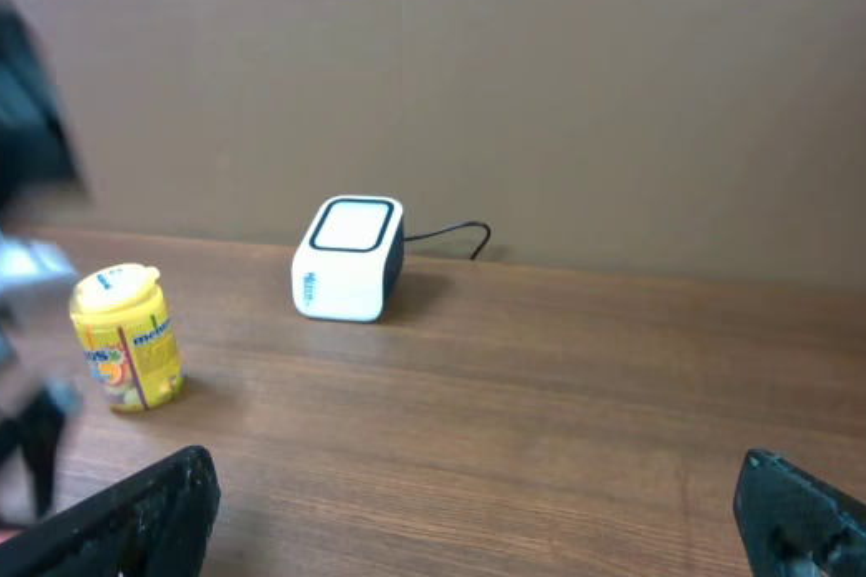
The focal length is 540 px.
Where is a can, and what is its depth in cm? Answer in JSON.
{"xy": [118, 310], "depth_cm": 36.3}
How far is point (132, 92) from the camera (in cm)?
66.4
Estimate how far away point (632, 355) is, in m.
0.472
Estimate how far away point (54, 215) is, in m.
0.766
